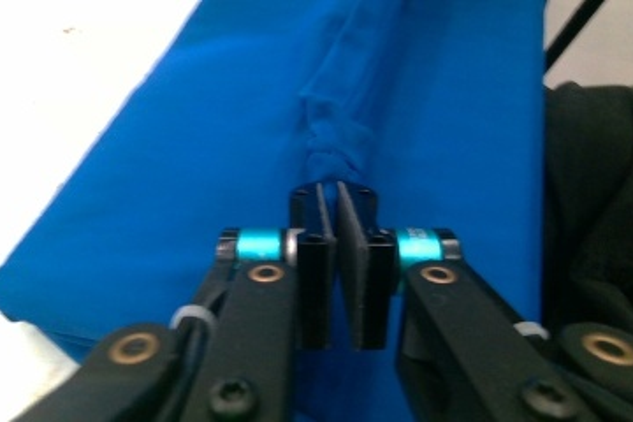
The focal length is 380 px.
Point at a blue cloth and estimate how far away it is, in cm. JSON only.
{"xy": [373, 92], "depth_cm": 16.5}
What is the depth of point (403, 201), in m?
0.134
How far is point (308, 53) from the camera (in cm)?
17.5
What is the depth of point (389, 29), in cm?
18.0
